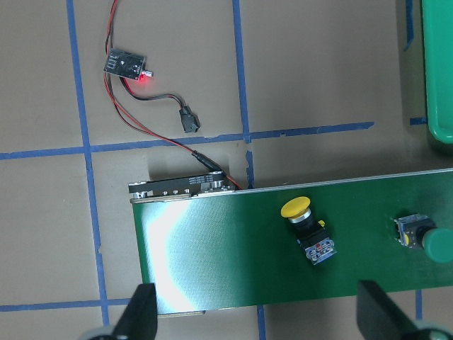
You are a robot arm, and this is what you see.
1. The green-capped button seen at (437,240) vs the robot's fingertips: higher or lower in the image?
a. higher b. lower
a.
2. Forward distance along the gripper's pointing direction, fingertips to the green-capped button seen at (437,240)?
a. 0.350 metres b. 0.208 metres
b.
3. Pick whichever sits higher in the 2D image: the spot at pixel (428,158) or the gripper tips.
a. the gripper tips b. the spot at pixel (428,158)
b.
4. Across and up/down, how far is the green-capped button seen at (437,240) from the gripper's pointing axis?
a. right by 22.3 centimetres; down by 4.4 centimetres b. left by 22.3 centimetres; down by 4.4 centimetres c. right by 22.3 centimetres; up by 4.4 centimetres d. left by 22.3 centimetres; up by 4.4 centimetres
a.
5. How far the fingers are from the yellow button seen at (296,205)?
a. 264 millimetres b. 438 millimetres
a.
